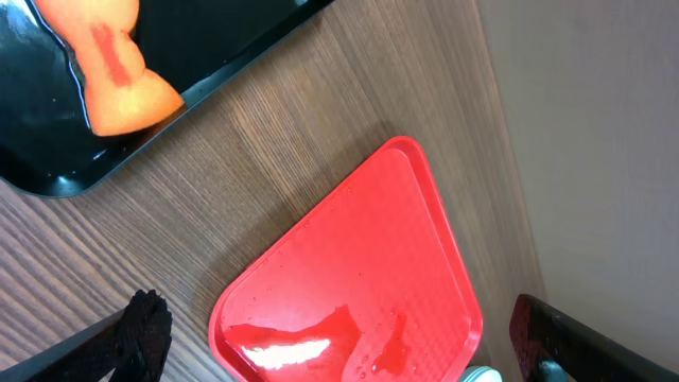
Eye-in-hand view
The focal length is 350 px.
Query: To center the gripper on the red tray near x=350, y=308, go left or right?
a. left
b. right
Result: b
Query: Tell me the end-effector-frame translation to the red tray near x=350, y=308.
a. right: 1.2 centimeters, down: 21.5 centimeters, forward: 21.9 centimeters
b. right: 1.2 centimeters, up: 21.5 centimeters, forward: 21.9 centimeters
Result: a
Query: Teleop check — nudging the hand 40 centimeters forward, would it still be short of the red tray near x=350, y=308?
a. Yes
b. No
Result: b
